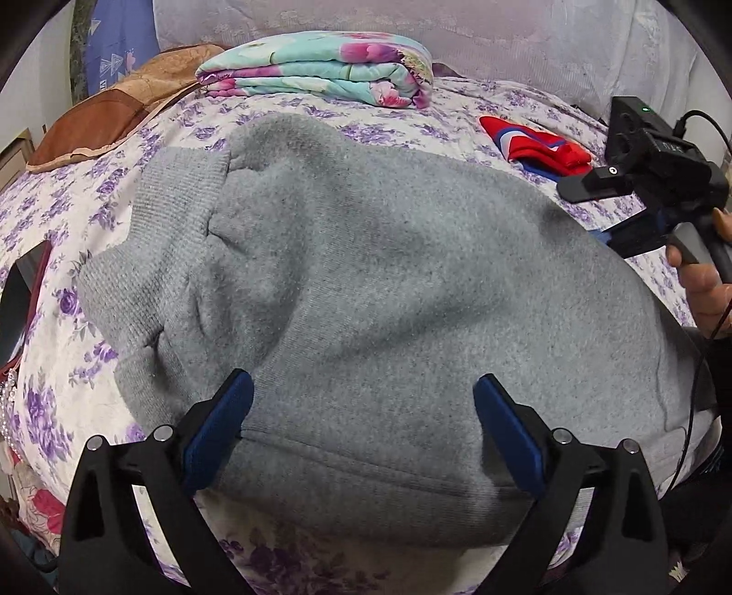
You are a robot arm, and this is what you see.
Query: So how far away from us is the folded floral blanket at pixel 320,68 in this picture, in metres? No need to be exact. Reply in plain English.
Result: In camera coordinates, the folded floral blanket at pixel 320,68 has a depth of 0.35 m.
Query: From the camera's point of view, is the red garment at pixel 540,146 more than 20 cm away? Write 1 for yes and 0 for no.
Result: 1
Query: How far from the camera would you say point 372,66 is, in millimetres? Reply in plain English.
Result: Relative to the camera, point 372,66 sits at a depth of 341 mm.
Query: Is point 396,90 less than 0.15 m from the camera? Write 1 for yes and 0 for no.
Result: 0
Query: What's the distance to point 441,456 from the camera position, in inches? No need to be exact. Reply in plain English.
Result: From the viewpoint of this photo, point 441,456 is 3 in away.
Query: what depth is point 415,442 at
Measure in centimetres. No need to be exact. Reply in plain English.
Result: From where the picture was taken, point 415,442 is about 9 cm away.
